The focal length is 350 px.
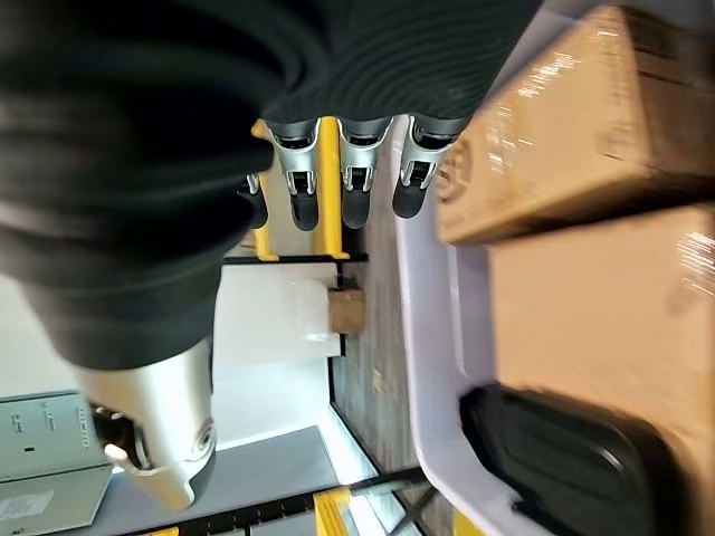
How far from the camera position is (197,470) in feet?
0.295

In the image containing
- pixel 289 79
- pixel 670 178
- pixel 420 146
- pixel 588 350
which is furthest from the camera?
pixel 588 350

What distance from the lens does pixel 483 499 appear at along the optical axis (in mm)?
457

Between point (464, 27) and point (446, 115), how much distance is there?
27mm

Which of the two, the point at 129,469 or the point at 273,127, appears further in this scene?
the point at 273,127

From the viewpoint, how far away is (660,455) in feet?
0.928

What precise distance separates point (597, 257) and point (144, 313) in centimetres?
38.7

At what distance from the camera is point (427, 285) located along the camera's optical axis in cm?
53.6

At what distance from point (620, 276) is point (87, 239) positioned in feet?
1.262

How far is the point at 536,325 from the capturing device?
409 mm

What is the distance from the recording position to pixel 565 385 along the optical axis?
37.6 cm

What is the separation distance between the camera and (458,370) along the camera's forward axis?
55.3 cm

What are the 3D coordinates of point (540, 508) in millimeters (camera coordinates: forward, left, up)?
(402, -227, -252)

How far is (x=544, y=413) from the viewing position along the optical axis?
39.6 cm

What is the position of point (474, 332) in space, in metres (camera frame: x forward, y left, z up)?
(0.546, -0.207, -0.070)

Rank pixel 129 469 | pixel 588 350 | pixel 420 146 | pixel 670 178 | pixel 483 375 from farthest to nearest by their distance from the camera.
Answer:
pixel 483 375 → pixel 588 350 → pixel 670 178 → pixel 420 146 → pixel 129 469

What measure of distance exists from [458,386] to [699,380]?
0.319 m

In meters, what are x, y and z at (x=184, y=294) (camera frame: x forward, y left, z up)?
(0.063, 0.028, -0.001)

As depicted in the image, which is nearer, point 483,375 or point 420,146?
point 420,146

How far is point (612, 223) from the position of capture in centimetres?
31.4

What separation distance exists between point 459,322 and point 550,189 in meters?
0.269

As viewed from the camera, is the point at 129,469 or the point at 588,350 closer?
the point at 129,469

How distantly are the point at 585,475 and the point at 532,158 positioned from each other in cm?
31.4
